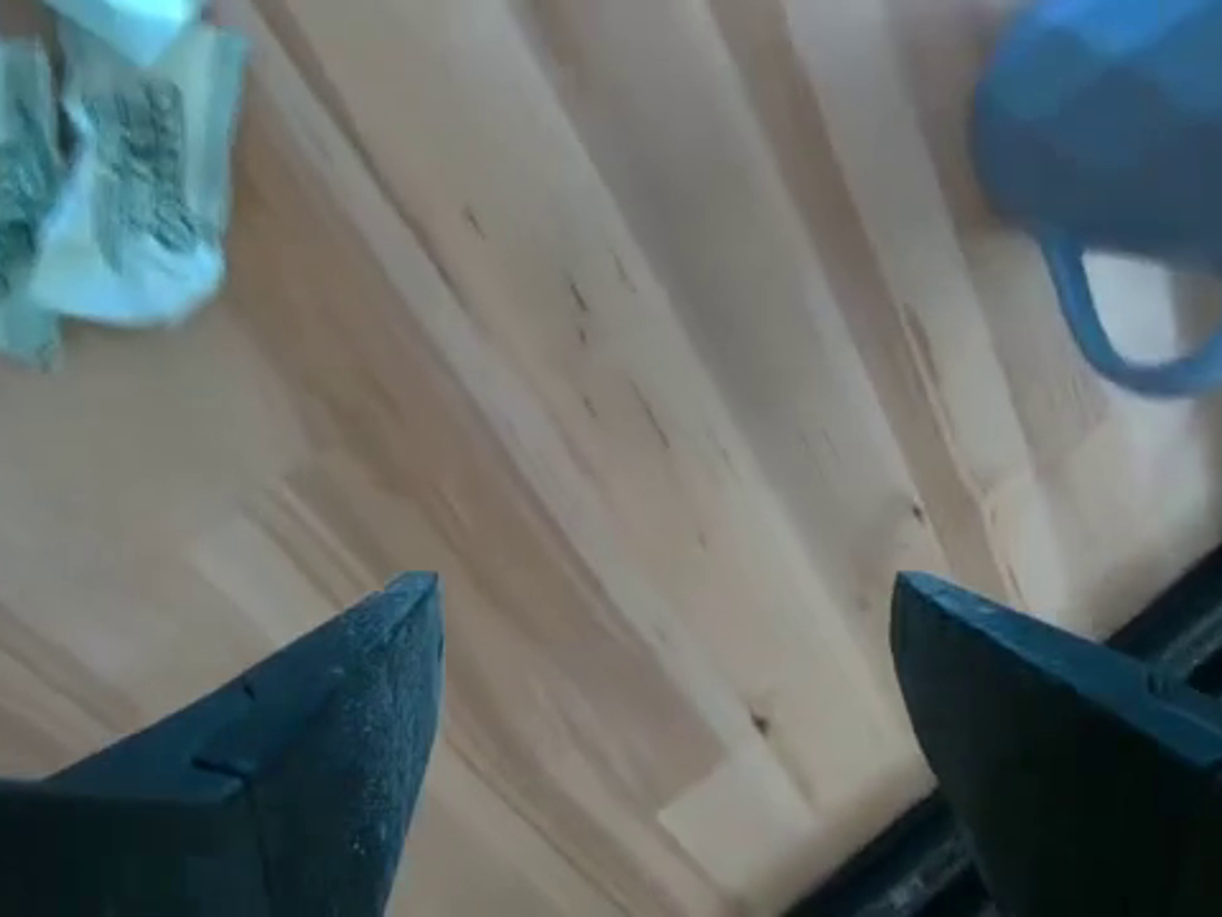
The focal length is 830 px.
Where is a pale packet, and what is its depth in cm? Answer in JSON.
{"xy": [133, 255], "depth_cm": 16.6}
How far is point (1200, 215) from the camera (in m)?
0.179
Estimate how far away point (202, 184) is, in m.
0.168
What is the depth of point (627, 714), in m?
0.261
